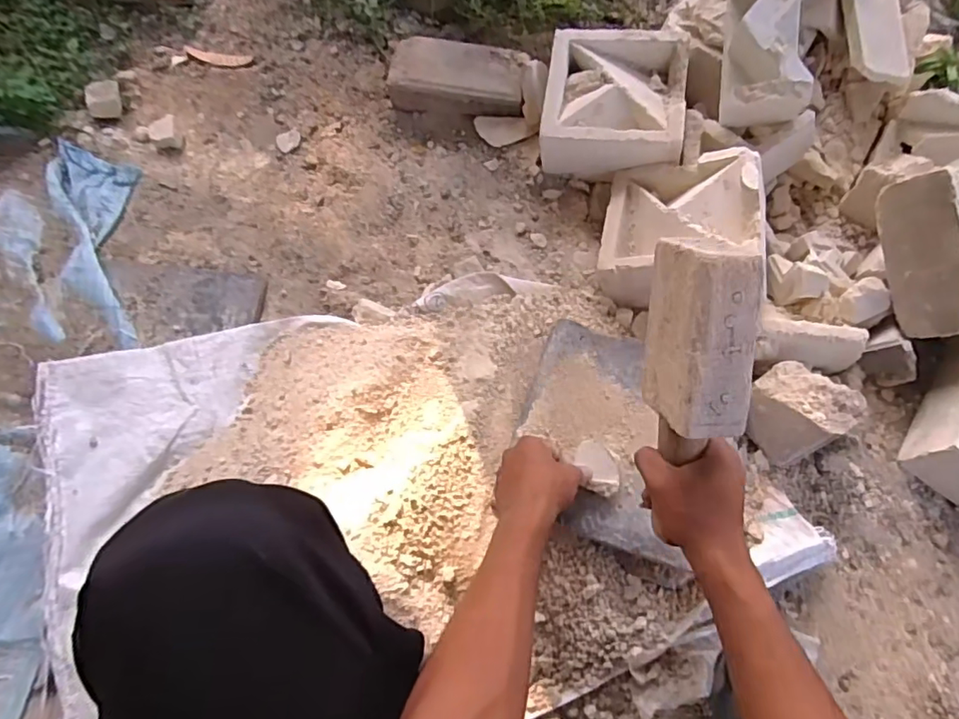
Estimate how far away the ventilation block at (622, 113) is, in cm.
83.6
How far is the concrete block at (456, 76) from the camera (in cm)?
90.2
